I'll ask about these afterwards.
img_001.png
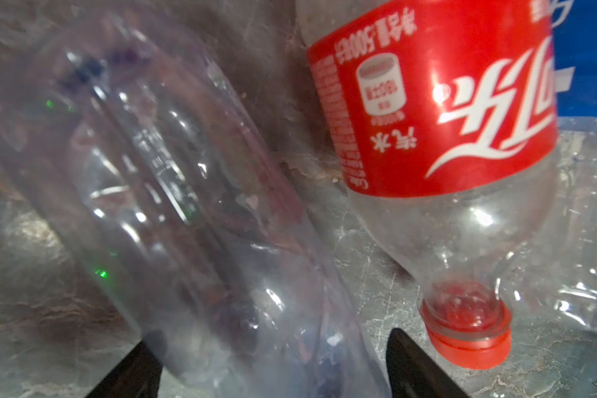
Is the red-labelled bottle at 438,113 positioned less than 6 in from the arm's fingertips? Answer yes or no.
yes

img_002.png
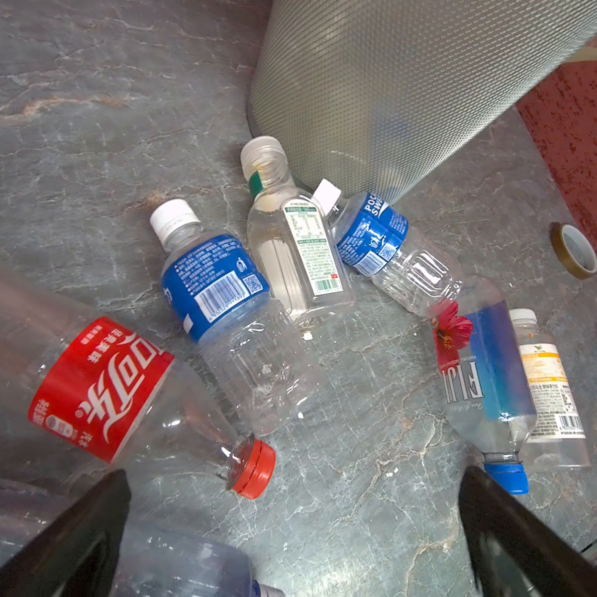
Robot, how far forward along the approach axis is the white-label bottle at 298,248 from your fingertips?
Still 7.0 in.

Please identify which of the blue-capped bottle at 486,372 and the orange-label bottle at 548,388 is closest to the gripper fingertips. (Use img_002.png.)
The closer one is the blue-capped bottle.

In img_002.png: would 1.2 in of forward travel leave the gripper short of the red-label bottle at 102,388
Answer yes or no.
yes

